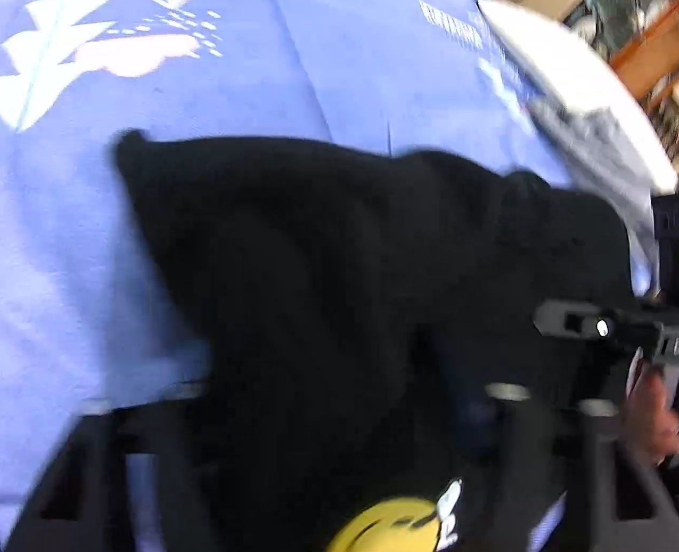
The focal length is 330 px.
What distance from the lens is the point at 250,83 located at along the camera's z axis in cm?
18.6

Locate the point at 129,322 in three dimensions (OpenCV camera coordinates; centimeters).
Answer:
(-8.9, 2.2, 11.7)

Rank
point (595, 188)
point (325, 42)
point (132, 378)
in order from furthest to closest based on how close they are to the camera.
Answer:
point (595, 188), point (325, 42), point (132, 378)

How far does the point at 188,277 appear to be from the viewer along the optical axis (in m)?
0.118

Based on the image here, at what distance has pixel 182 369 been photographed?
122 millimetres

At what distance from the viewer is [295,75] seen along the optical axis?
0.207m

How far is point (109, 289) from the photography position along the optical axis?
11.7 centimetres

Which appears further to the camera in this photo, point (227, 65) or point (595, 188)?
point (595, 188)

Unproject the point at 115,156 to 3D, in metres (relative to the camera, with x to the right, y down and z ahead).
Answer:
(-0.111, -0.055, 0.125)

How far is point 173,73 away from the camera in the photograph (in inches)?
6.35

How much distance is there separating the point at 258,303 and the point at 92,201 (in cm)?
9.9

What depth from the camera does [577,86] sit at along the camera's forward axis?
44.9cm

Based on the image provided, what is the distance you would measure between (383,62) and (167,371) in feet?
1.020

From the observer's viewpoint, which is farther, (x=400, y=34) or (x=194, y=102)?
(x=400, y=34)

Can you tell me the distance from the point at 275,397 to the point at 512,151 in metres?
0.375

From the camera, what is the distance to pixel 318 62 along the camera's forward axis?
0.223 metres

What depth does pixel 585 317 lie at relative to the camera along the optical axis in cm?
13.7

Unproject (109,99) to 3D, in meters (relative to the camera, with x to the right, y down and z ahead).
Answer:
(-0.137, -0.099, 0.136)

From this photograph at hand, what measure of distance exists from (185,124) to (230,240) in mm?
92

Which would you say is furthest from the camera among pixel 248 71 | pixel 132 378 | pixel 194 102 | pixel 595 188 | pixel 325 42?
pixel 595 188

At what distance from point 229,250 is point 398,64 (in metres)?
0.281

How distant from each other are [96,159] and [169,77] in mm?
76

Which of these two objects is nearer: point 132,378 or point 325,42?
point 132,378
